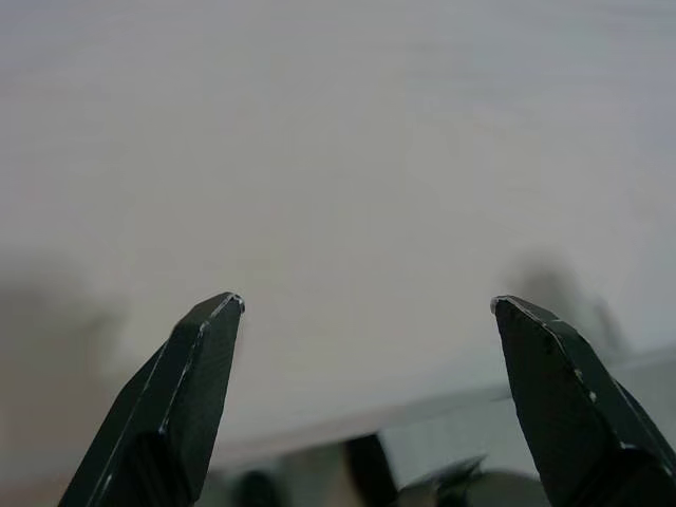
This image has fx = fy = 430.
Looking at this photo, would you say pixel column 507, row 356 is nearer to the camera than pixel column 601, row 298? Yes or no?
yes
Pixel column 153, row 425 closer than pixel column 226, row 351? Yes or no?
yes
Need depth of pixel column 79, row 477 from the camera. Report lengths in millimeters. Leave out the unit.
61
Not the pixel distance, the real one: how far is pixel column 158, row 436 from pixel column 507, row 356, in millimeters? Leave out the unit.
77
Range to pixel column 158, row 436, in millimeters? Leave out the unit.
65
